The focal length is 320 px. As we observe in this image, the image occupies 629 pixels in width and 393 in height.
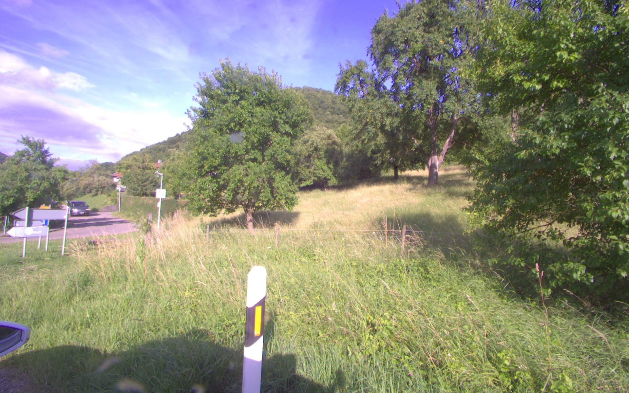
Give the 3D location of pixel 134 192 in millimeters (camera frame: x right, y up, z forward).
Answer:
(-25854, 1365, 46090)

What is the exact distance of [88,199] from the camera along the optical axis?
2428 inches

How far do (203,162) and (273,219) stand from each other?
8570mm

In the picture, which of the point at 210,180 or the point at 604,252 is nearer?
the point at 604,252

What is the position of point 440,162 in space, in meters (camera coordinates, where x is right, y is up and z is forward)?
(10.56, 3.26, 27.07)

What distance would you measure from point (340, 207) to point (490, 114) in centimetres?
1708

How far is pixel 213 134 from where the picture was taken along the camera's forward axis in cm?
1495

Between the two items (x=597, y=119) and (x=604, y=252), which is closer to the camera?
(x=597, y=119)

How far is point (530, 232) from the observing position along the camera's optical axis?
207 inches

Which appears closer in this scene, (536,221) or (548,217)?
(536,221)

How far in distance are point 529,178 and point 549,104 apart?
3.88 feet

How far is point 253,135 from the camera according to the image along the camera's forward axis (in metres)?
13.3

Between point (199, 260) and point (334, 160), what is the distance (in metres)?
29.4

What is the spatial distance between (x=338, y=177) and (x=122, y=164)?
48.7m

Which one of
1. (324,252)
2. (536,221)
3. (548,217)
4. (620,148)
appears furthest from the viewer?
(324,252)

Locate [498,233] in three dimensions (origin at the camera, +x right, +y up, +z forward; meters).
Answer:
(2.97, -0.49, 5.21)

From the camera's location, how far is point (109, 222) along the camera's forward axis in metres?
31.4

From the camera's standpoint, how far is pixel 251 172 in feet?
43.4

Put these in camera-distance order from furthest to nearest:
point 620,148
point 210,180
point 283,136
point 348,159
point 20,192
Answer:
point 348,159 → point 20,192 → point 283,136 → point 210,180 → point 620,148

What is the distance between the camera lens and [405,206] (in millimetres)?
17891

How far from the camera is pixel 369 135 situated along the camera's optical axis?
2430 centimetres

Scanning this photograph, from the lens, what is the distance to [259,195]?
1338 centimetres

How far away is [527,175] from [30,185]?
2846cm
